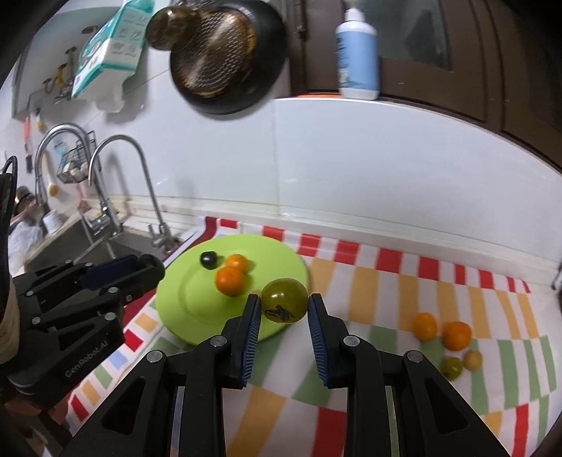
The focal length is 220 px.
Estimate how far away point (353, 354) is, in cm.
7.0
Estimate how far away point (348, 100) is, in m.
0.245
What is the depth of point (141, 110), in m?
0.350
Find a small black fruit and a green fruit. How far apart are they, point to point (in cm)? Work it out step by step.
Small black fruit: at (208, 260), depth ≈ 32.1 cm
Green fruit: at (283, 304), depth ≈ 11.8 cm
Gap in the image plane ≈ 11.8 cm
Depth gap = 32.1 - 11.8 = 20.3 cm
Total distance = √(gap in the image plane² + depth gap²) = √(11.8² + 20.3²) = 23.5 cm
